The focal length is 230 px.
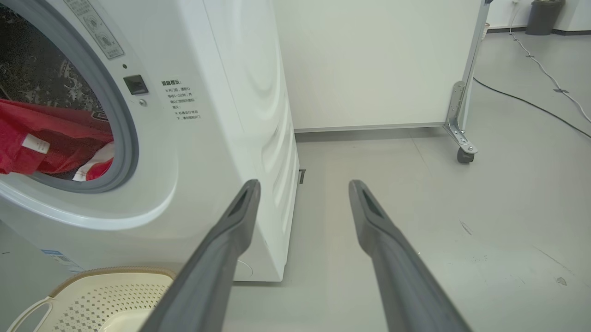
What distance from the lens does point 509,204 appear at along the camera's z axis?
0.609m

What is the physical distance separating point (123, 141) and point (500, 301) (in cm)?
73.2

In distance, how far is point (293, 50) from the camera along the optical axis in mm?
750

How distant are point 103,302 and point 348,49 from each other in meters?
0.955

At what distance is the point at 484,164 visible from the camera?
0.750 m

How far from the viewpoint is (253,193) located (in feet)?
0.330

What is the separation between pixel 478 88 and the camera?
4.031ft

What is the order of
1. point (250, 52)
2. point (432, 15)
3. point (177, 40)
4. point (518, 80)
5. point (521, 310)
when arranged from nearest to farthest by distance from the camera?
1. point (177, 40)
2. point (250, 52)
3. point (521, 310)
4. point (432, 15)
5. point (518, 80)

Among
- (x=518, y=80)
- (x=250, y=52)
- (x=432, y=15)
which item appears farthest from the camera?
(x=518, y=80)

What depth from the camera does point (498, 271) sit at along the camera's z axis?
0.480 metres

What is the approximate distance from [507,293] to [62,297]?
2.968 ft

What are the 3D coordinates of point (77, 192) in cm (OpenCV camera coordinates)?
(-36.9, 1.7, 38.6)

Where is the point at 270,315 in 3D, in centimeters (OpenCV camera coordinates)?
(-4.5, 28.7, 48.7)

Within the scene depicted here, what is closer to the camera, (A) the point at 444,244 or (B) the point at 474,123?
(A) the point at 444,244

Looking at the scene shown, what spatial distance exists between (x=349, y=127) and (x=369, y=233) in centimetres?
88.3

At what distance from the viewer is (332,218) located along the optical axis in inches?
26.56

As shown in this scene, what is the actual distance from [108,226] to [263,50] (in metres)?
0.446

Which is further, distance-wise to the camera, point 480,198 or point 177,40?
point 480,198

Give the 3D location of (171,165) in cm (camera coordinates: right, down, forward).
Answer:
(-16.9, -2.5, 32.0)

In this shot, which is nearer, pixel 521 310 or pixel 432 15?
pixel 521 310

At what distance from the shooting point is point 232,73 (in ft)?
0.969

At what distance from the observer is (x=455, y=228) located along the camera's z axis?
0.581 m

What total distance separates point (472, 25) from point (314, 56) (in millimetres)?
479
